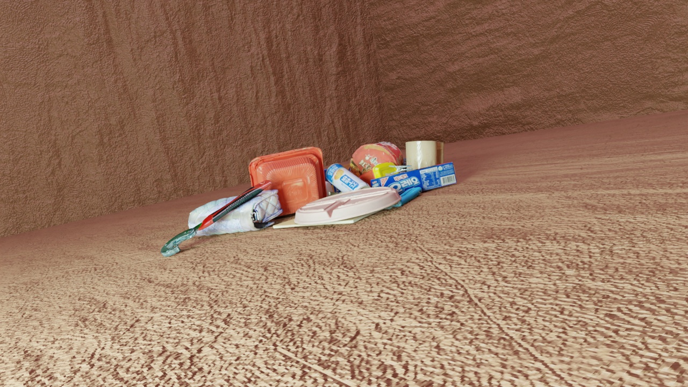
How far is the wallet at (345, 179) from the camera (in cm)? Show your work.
Endpoints: (342, 166), (342, 192)
Actual span ≈ 7.5 cm
Span in the image = 192 − 166 = 26 px
Focal length ≈ 490 px
Depth = focal length × actual span ÷ span in the image = 490 × 7.5 ÷ 26 = 141.3 cm
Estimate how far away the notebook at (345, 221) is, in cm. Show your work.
Endpoints: (273, 225), (367, 217)
Actual span ≈ 19.9 cm
Span in the image = √((367 − 273)² + (225 − 217)²) = 94 px
Depth = focal length × actual span ÷ span in the image = 490 × 19.9 ÷ 94 = 103.7 cm
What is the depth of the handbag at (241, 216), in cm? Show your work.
Endpoints: (188, 223), (281, 206)
Actual span ≈ 21.7 cm
Span in the image = √((281 − 188)² + (223 − 206)²) = 95 px
Depth = focal length × actual span ÷ span in the image = 490 × 21.7 ÷ 95 = 111.9 cm
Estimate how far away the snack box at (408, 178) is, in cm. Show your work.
Endpoints: (370, 185), (454, 168)
Actual span ≈ 20.6 cm
Span in the image = √((454 − 370)² + (185 − 168)²) = 86 px
Depth = focal length × actual span ÷ span in the image = 490 × 20.6 ÷ 86 = 117.4 cm
